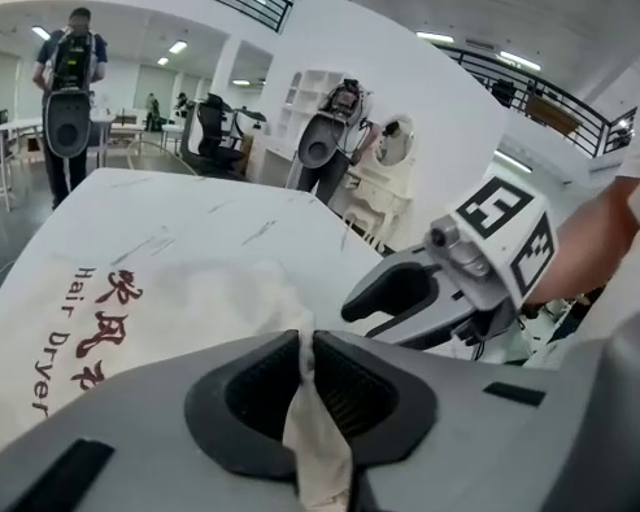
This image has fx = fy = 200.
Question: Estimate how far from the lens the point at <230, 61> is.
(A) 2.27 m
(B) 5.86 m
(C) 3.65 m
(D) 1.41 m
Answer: A

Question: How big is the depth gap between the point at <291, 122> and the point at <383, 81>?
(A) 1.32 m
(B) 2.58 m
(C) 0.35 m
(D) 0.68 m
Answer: D

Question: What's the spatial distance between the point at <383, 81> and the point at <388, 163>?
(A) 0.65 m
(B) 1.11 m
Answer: B

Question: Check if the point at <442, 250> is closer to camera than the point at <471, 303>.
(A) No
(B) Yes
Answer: A

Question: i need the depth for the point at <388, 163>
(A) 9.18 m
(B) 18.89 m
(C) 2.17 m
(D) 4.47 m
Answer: C

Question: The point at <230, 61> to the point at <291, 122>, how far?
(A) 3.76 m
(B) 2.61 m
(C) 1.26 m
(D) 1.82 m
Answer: D

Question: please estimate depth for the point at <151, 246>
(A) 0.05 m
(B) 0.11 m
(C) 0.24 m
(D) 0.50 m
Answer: C

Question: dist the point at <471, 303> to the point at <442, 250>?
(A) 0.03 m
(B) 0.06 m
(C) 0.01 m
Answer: B

